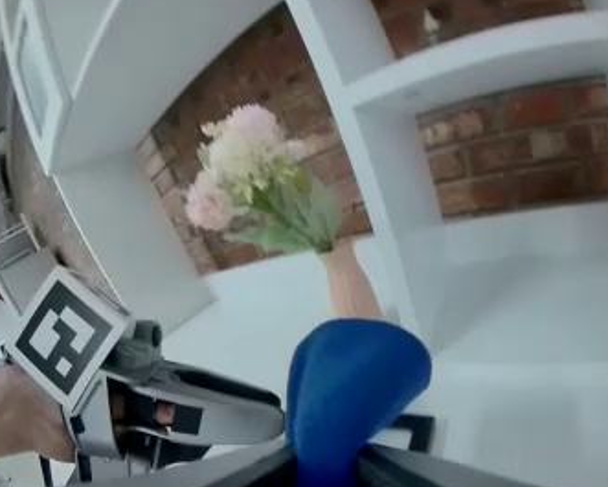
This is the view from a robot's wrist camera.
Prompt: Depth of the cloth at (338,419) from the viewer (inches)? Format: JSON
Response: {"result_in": 3.3}

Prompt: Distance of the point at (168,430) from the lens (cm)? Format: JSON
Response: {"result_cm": 14.2}

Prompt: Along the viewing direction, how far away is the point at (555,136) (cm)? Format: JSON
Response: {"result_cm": 32.4}

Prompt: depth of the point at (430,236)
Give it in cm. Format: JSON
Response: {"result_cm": 31.8}

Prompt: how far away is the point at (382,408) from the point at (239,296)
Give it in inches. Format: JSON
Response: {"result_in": 27.8}

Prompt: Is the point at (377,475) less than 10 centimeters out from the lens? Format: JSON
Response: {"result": true}

